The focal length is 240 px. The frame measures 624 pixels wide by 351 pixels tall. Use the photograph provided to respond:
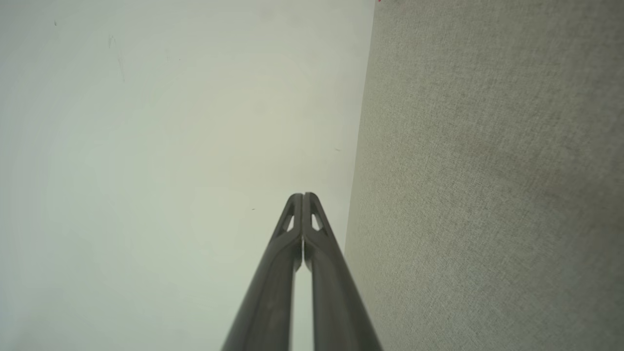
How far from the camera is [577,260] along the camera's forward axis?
0.12m

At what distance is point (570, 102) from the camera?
4.67 inches
